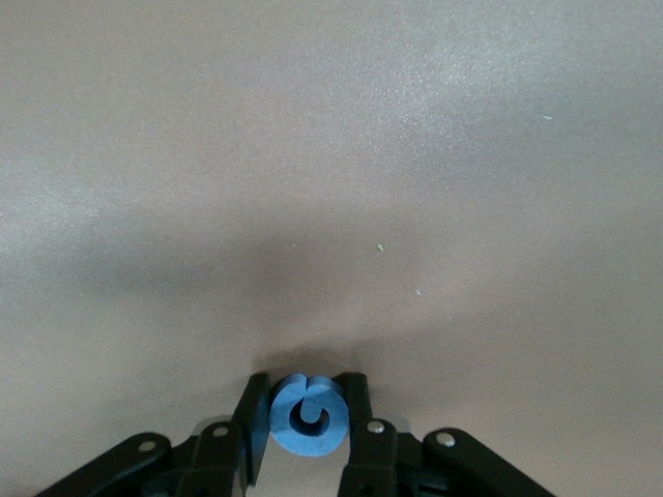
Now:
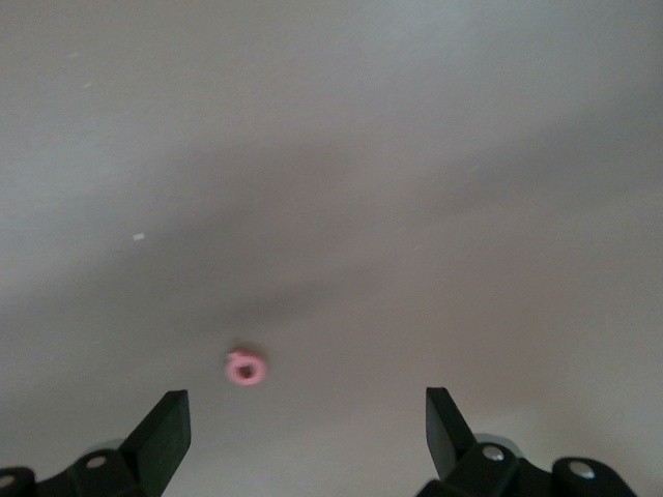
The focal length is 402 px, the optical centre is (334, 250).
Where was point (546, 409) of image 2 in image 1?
out of view
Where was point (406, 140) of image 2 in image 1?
[396, 45]
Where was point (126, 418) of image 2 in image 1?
out of view
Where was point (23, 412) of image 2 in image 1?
out of view
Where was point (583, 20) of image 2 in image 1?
out of view
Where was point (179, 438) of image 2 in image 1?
on the gripper
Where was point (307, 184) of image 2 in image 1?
[169, 132]
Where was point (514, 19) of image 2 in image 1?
out of view
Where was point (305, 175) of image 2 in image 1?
[165, 110]
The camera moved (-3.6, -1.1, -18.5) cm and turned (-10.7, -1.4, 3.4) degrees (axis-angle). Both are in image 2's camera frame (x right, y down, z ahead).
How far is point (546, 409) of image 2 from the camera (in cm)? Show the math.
Match in image 1: out of view, so can't triangulate
Depth ≈ 39.9 cm
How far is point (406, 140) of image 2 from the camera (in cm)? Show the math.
Match in image 1: (396, 45)
Lens distortion: small
Corrected for the turn = (396, 45) rotated by (10.7, 1.4, -3.4) degrees = (398, -66)
Disparity in y = -66 − 140 = -206 px
Pixels from centre = -66 − 250 = -316 px
Depth = (focal length × move down − pixels from centre × move ahead) / disparity = (402 × (-1.1) − (-316) × (-18.5)) / (-206) = (-442.2 − 5846) / (-206) = -6288.2 / (-206) = 30.5 cm
